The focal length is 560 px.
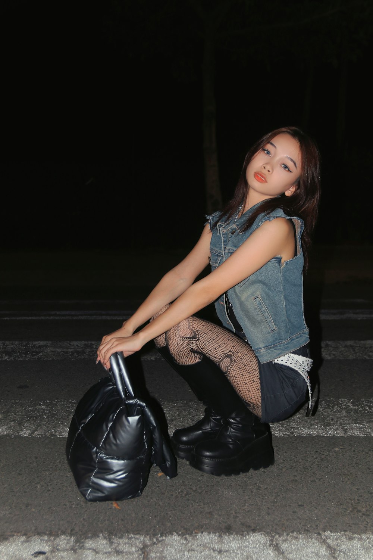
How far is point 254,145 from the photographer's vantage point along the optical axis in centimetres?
267

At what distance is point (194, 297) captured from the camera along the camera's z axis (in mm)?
2404

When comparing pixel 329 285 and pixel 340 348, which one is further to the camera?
pixel 329 285

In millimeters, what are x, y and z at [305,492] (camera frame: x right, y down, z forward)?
(552, 986, 2582)

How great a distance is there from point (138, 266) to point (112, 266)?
0.50 metres

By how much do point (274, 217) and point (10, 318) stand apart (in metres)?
4.58

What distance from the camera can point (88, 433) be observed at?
7.82ft

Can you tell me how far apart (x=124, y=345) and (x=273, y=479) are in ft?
3.43

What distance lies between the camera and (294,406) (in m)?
2.58

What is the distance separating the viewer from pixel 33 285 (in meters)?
8.84

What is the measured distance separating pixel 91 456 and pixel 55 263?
29.0 ft

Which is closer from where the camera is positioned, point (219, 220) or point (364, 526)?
point (364, 526)

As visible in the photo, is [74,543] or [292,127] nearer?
[74,543]

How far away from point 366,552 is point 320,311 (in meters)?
4.76

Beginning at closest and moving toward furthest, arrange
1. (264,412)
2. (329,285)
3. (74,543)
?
(74,543) < (264,412) < (329,285)

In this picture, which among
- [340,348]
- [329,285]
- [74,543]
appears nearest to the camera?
[74,543]

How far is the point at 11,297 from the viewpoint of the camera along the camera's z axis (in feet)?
25.6

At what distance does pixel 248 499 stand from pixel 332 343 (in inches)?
115

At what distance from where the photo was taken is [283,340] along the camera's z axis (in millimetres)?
2543

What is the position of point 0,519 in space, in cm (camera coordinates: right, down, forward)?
(-78, 100, 233)

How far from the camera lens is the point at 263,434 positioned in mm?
2770

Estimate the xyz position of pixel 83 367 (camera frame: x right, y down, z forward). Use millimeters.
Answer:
(-819, 700, 4426)

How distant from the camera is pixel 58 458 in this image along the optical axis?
288cm
